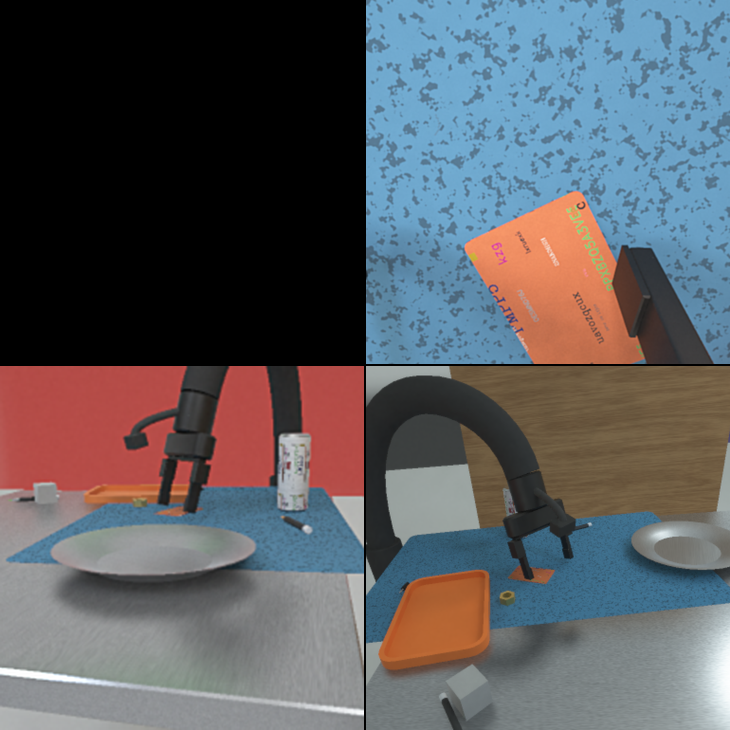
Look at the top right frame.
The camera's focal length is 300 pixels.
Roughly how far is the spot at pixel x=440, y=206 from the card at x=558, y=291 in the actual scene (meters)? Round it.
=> That's roughly 0.06 m.
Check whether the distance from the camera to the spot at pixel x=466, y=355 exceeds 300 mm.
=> No
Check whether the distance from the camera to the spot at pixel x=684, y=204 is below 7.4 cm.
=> No
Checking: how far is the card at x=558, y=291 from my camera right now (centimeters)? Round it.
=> It's about 13 cm away.
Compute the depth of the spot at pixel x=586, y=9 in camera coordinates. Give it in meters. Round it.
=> Somewhere near 0.10 m.
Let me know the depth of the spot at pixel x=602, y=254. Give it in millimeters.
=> About 128 mm.
